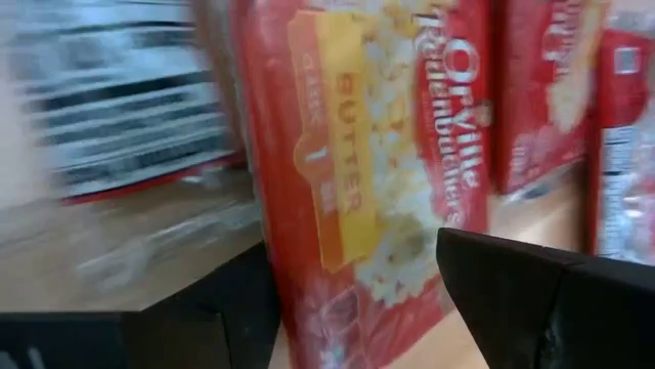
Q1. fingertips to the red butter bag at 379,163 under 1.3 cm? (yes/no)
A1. no

